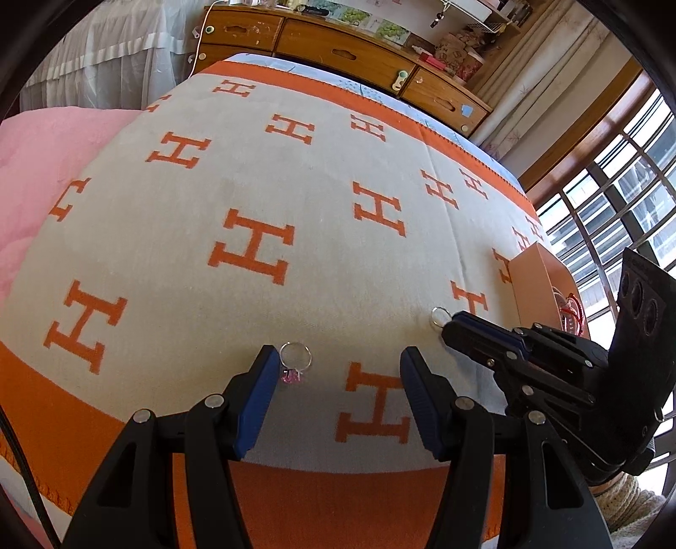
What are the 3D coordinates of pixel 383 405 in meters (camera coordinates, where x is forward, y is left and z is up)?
(0.133, -0.027, -0.066)

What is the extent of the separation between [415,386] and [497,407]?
0.423 feet

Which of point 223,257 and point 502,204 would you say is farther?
point 502,204

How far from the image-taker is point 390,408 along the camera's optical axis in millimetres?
134

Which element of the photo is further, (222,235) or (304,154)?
(304,154)

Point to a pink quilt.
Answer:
[46,152]

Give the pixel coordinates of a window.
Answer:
[612, 202]

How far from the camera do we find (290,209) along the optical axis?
0.170 m

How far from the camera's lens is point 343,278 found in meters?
0.161

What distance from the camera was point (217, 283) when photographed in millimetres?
130

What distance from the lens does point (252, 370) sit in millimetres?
96

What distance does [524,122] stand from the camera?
25.65 inches

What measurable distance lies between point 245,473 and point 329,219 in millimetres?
164

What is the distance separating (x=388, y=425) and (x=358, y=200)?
0.163 meters

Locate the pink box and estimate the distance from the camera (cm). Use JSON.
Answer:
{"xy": [530, 287], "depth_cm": 21.5}

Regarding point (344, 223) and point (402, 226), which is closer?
point (344, 223)

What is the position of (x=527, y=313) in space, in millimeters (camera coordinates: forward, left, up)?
(212, -195, -27)

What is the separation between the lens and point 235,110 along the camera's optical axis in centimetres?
20.5

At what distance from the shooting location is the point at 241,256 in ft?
0.467

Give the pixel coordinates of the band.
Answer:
(439, 317)

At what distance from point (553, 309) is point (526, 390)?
0.146 meters

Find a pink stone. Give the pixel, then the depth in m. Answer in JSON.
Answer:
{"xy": [295, 359], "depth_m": 0.129}
